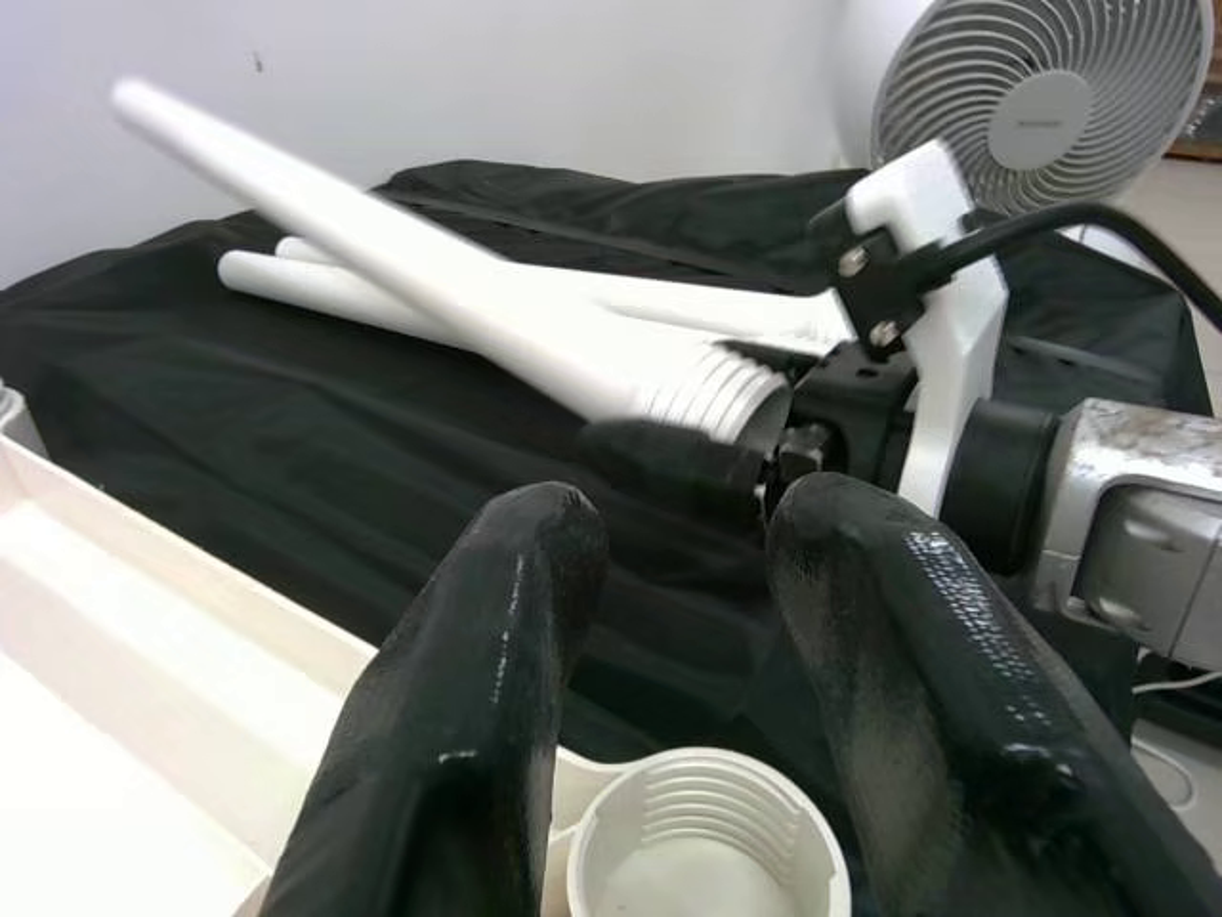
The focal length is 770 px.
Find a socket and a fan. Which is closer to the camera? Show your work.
Socket: at (707, 889), depth ~ 19.0 cm
Fan: at (1041, 98), depth ~ 52.3 cm
Comparison: 19.0 < 52.3
Closer to the camera: socket
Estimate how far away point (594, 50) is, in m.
0.802
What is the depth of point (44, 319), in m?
0.432
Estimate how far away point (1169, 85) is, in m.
0.504
